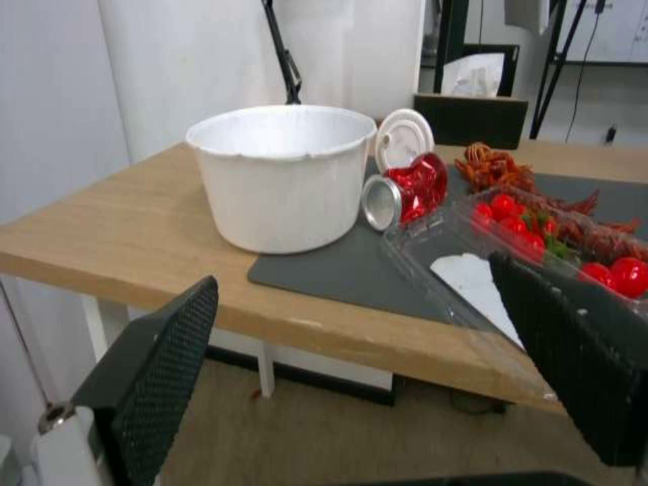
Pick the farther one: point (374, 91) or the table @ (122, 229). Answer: Point (374, 91) is more distant.
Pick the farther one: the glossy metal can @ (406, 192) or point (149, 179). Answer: Point (149, 179) is more distant.
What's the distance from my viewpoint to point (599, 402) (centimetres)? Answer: Around 7.4 cm.
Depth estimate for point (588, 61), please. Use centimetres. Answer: The camera is 209.6 cm from point (588, 61).
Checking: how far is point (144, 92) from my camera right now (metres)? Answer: Close to 1.030 m.
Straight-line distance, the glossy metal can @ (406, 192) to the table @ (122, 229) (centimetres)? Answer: Looks like 36.6 cm.
